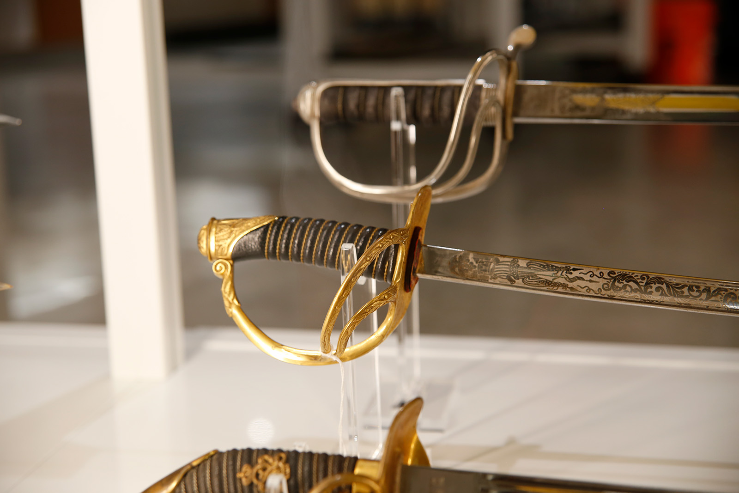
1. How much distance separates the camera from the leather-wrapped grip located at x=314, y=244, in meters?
Somewhere near 0.680 m.
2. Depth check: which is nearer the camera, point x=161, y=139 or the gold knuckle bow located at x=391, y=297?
It looks like the gold knuckle bow located at x=391, y=297 is nearer.
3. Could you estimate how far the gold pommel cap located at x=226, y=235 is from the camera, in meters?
Depth: 0.682 m.
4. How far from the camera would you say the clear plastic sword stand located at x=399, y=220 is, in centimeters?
It's about 85.3 cm away.
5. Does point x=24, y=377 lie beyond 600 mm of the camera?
yes
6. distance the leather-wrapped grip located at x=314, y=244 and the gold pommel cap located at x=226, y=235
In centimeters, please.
About 5.6 cm, straight-line.
